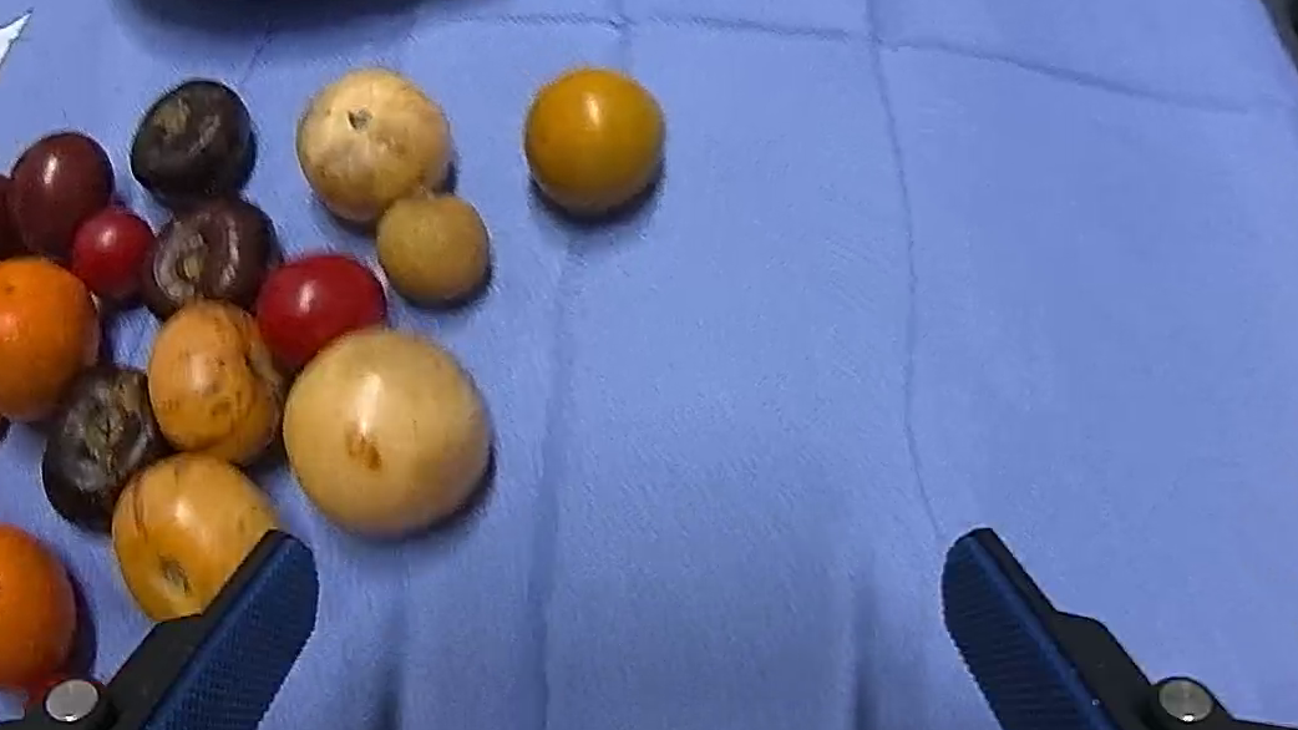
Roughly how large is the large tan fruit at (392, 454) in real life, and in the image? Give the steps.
True span: about 4.5 cm
Endpoints: (352, 332), (419, 532)
Span in the image = sqrt((419 - 352)^2 + (532 - 332)^2) = 211 px
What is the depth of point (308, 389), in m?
0.152
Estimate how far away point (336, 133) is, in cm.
18.8
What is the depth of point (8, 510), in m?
0.170
